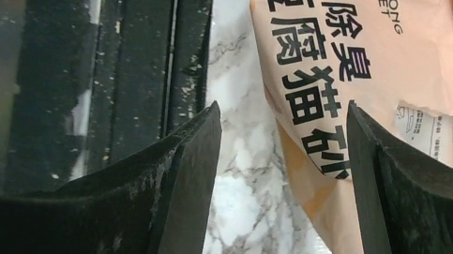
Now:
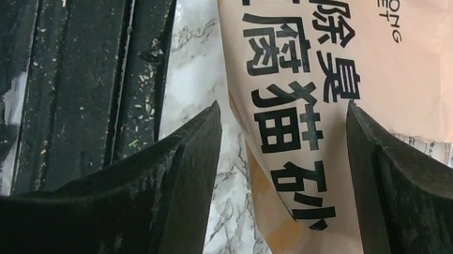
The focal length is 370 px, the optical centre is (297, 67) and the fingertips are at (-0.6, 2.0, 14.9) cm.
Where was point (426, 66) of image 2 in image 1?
[426, 51]
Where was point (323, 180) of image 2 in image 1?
[343, 140]
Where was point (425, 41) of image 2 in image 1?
[423, 31]
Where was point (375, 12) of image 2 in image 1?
[378, 11]
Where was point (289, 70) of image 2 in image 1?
[310, 58]
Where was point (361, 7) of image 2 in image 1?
[366, 8]
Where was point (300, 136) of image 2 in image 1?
[323, 108]
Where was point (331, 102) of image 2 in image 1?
[346, 81]
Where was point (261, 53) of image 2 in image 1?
[287, 47]
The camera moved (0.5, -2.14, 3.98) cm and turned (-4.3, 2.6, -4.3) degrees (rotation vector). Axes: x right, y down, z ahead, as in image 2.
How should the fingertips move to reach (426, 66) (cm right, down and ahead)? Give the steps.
Same point in image 1: (426, 51)
Lens distortion: small
Without the rotation = (426, 51) rotated by (4.3, -2.6, 4.3) degrees = (410, 33)
Shift in y = 33 - 66 = -33 px
Pixels from centre = 33 - 67 = -34 px
Depth = (focal length * move down - pixels from centre * move ahead) / shift = (370 * (-2.14) - (-34) * 3.98) / (-33) = (-791.8 - (-135.32)) / (-33) = -656.48 / (-33) = 19.9 cm
Right of the camera = (x - centre x) * depth / focal length = (426 - 297) * 19.9 / 370 = 6.9 cm
Down from the camera = (y - centre y) * depth / focal length = (66 - 67) * 19.9 / 370 = -0.1 cm
Offset = (right, down, depth) - fingertips = (6.9, -0.1, 19.9) - (-0.6, 2.0, 14.9) = (7.5, -2.1, 5.0) cm
Would closing now pinch that exact spot? no
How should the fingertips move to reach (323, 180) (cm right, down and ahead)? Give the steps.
Same point in image 1: (343, 140)
Lens distortion: small
Without the rotation = (343, 140) rotated by (4.3, -2.6, 4.3) degrees = (321, 114)
Shift in y = 114 - 180 = -66 px
Pixels from centre = 114 - 67 = 47 px
Depth = (focal length * move down - pixels from centre * move ahead) / shift = (370 * (-2.14) - 47 * 3.98) / (-66) = (-791.8 - 187.06) / (-66) = -978.86 / (-66) = 14.8 cm
Right of the camera = (x - centre x) * depth / focal length = (323 - 297) * 14.8 / 370 = 1.0 cm
Down from the camera = (y - centre y) * depth / focal length = (180 - 67) * 14.8 / 370 = 4.5 cm
Offset = (right, down, depth) - fingertips = (1.0, 4.5, 14.8) - (-0.6, 2.0, 14.9) = (1.6, 2.5, -0.1) cm
Would closing now pinch that exact spot? maybe
